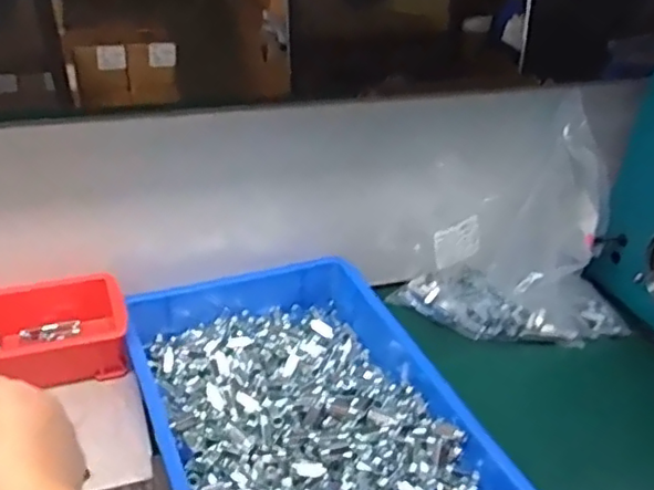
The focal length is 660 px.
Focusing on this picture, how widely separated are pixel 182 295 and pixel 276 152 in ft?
0.562

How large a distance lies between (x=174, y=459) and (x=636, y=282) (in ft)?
1.726

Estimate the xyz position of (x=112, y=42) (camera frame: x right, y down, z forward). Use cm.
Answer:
(-83.7, -78.8, 260.0)

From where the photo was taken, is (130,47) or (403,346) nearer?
(403,346)

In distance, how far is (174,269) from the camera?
2.243 feet

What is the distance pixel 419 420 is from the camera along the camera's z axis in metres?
0.547

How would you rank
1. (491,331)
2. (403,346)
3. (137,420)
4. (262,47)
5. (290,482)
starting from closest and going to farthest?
(290,482) < (137,420) < (403,346) < (491,331) < (262,47)

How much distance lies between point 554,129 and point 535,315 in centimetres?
19.8

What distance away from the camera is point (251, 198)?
67.6cm

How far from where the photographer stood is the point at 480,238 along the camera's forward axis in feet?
2.327

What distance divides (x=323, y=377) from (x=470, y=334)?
20.4 cm

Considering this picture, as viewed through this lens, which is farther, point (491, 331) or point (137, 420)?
point (491, 331)

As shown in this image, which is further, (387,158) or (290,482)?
(387,158)

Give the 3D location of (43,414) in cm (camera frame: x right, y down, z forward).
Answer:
(-16.1, 9.6, 36.5)

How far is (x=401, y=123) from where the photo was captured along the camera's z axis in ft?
2.196

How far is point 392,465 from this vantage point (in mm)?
498

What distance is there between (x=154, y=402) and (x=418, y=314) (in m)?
0.326

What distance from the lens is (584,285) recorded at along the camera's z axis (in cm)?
76.0

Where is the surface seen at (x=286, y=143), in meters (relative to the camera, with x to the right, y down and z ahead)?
(-0.041, -0.100, 0.660)

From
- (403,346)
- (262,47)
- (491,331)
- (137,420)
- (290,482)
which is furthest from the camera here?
(262,47)

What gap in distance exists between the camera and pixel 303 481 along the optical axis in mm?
505

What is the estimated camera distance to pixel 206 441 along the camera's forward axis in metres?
0.525

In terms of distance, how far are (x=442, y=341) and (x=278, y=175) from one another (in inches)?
10.23
